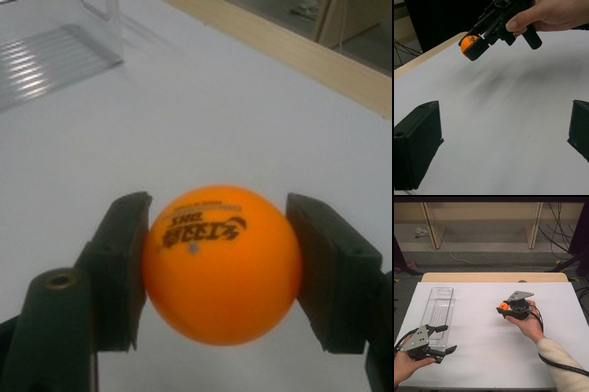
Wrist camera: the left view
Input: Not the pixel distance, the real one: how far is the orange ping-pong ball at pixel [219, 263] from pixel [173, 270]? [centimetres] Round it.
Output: 1
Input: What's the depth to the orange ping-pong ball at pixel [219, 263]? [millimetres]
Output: 70
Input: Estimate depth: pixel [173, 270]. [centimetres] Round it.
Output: 7
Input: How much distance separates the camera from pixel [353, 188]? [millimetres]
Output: 229
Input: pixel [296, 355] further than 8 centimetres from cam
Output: Yes
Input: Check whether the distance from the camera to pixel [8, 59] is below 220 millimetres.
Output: No
